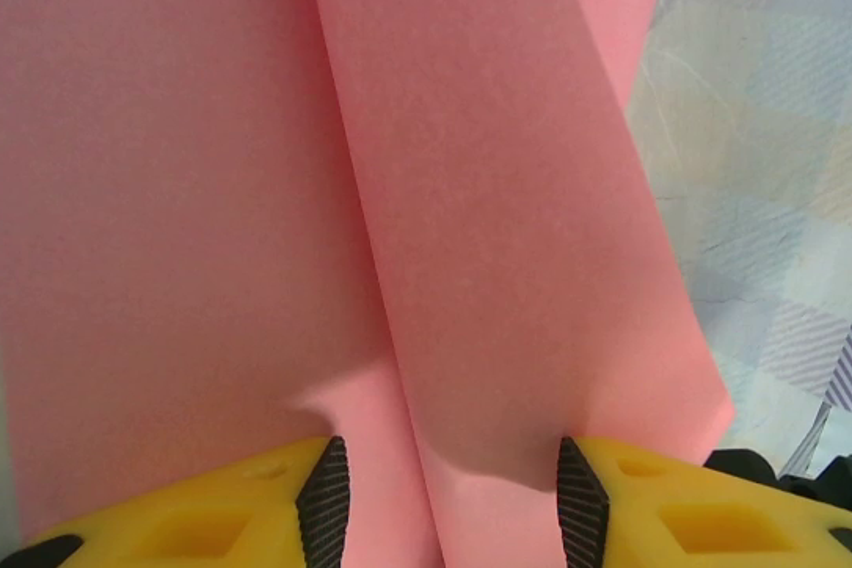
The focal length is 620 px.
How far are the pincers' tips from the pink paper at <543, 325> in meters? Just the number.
0.026

